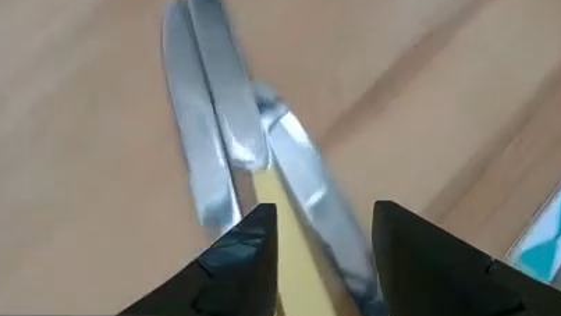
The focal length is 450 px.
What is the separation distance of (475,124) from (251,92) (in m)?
0.088

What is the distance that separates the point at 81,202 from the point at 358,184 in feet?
0.347

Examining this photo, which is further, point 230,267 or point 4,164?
point 4,164

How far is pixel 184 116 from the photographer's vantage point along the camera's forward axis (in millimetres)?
176

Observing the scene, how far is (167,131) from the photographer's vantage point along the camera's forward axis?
0.582 ft

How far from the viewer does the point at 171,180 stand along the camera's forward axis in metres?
0.173

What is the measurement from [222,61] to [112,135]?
0.052 metres

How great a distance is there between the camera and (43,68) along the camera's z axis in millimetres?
185

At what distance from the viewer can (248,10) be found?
0.618ft

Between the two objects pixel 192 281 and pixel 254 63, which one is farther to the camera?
pixel 254 63

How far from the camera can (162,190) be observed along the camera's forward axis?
173mm

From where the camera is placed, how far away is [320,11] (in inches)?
7.37

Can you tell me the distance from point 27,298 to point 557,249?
7.56 inches

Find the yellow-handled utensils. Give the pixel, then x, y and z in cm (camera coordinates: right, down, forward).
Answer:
[248,142], at (-1.2, -0.6, 17.2)

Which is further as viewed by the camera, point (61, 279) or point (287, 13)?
point (287, 13)

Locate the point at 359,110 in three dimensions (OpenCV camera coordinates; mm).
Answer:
(31, -19, 177)

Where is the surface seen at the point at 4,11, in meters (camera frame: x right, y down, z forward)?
(-0.119, -0.063, 0.191)

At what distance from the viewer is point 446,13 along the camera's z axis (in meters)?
0.186
